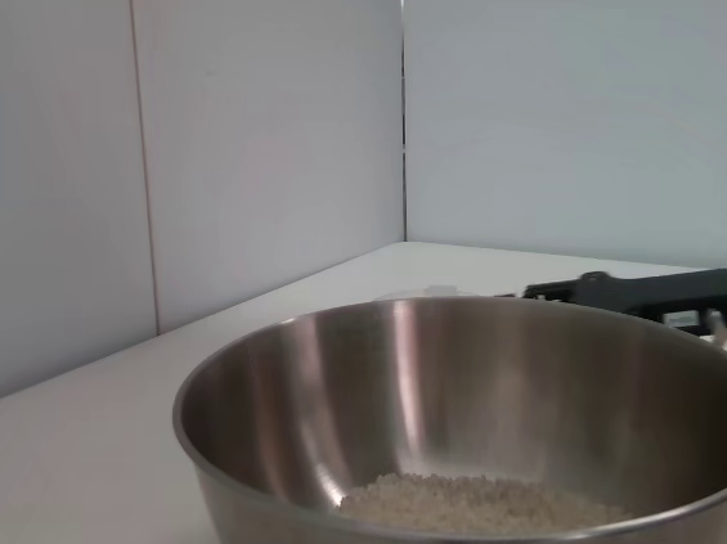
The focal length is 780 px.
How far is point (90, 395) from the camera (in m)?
0.52
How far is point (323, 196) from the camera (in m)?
0.82
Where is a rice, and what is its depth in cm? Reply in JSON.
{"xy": [484, 503], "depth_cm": 37.6}
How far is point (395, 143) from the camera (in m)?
0.93
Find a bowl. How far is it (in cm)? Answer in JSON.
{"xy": [481, 423], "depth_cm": 40.4}
